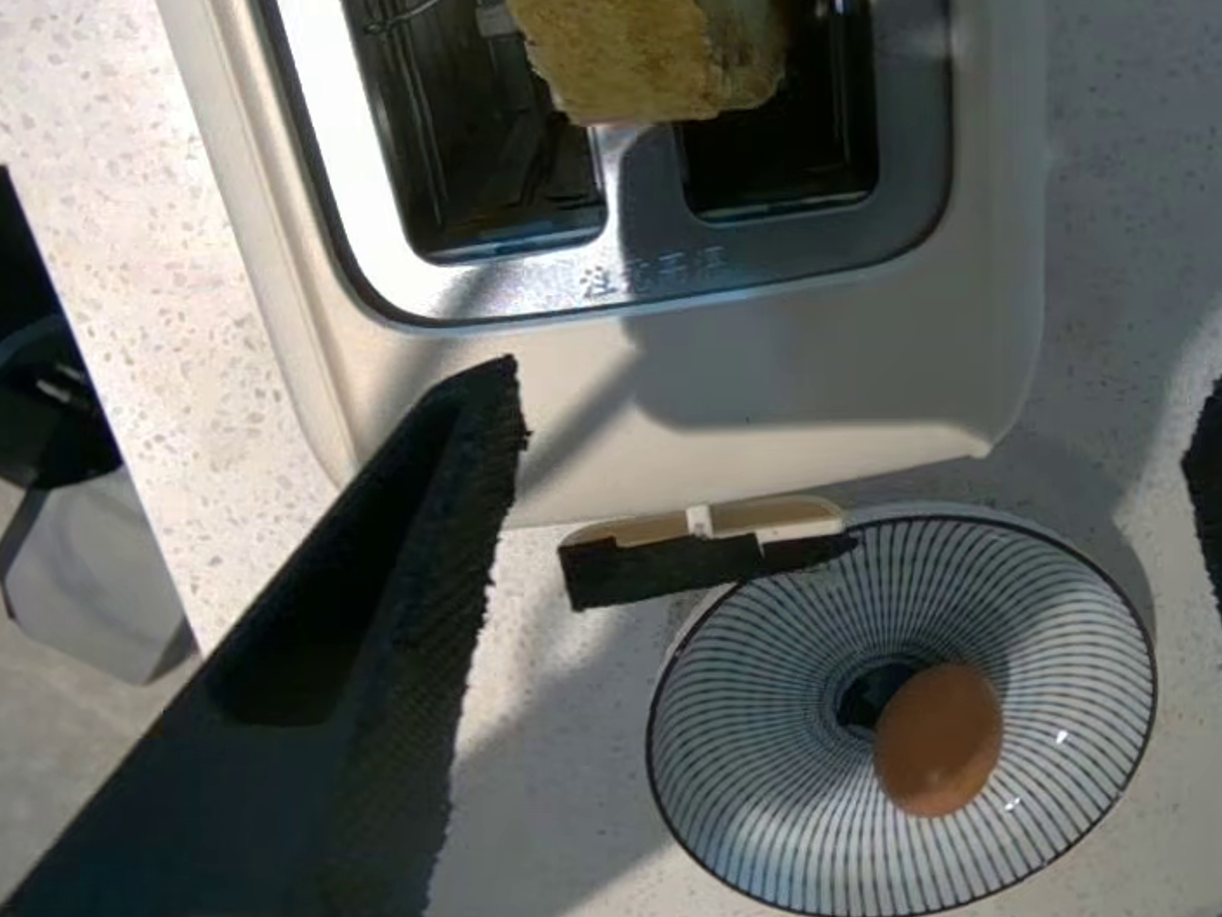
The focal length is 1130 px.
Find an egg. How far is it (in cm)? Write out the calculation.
Pixel: (934, 749)
Opposite edges: (937, 666), (937, 815)
Span in pixels = 815 - 666 = 149 px
Real span ~ 5.0 cm
Depth = focal length * real span / span in pixels = 1130 * 5.0 / 149 = 37.9 cm
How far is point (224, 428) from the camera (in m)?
0.333
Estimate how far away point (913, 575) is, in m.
0.365
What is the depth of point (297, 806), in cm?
7.1
